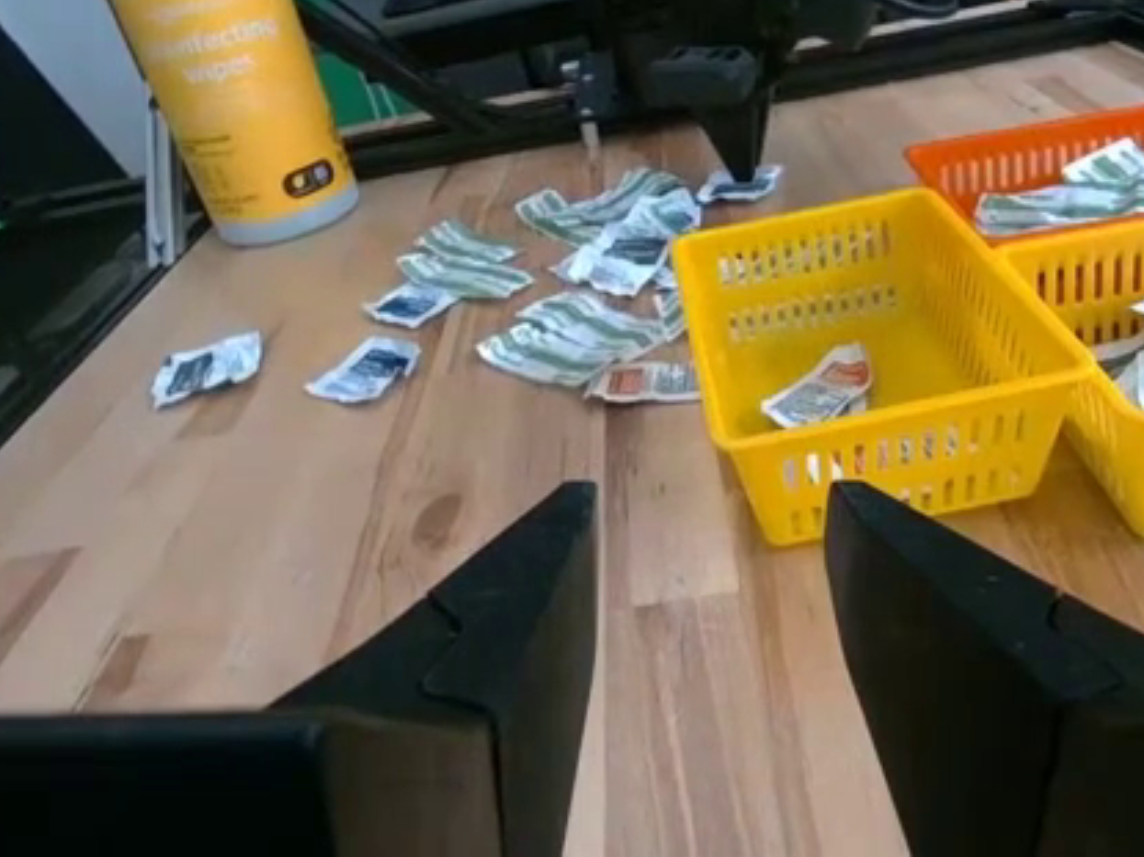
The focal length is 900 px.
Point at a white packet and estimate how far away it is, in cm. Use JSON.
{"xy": [216, 365], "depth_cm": 47.7}
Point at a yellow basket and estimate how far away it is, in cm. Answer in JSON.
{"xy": [872, 268], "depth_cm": 38.7}
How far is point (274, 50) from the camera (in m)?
0.59
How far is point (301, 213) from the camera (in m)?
0.63
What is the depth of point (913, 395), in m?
0.35
